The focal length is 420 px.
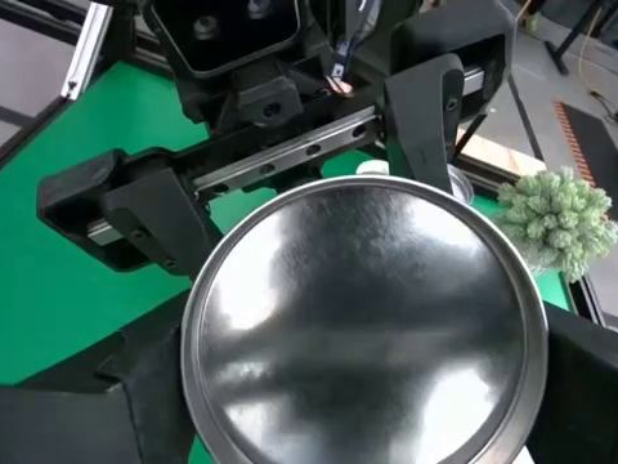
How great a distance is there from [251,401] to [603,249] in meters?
0.559

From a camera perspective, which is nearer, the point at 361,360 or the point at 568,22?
the point at 361,360

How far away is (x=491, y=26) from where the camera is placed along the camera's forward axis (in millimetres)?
145

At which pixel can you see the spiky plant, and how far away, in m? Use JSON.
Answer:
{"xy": [558, 222], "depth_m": 0.487}

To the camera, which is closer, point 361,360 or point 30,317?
point 361,360

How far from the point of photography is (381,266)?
3.09 inches

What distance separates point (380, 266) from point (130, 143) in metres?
0.497

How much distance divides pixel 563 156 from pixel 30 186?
10.246 feet

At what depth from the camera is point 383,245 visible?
7.8 cm

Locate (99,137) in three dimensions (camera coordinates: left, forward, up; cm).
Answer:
(24.5, 49.8, 11.1)

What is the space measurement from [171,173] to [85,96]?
481 millimetres

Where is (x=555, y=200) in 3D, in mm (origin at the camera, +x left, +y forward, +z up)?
(-295, 493, 38)

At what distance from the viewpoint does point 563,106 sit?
336.1 centimetres

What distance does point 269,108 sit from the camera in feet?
0.521

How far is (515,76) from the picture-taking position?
134.79 inches

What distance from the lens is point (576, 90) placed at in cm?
372.0

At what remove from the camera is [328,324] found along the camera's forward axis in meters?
0.079

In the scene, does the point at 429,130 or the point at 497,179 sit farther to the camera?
the point at 497,179
